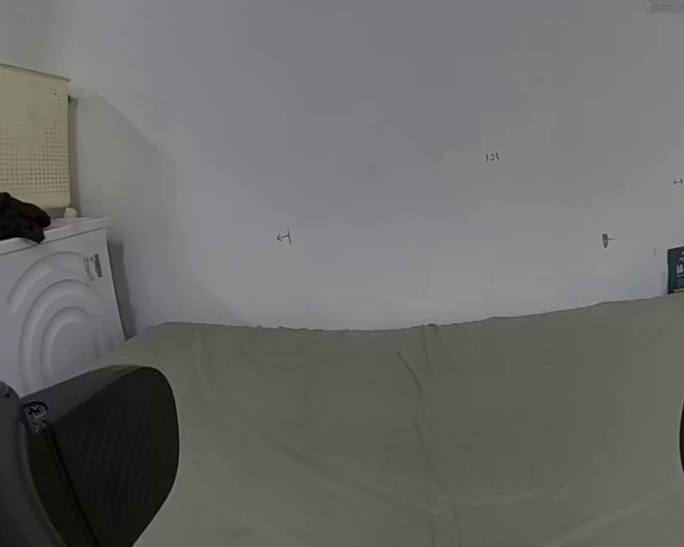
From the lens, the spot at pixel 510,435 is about 27.8 inches away.
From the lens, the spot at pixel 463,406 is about 32.4 inches away.
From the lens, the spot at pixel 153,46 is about 52.1 inches away.
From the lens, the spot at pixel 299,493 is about 25.3 inches away.
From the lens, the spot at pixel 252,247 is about 55.6 inches away.
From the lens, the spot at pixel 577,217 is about 47.1 inches away.
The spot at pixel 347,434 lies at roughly 31.0 inches from the camera.
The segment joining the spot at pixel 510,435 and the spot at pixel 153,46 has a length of 59.7 inches.
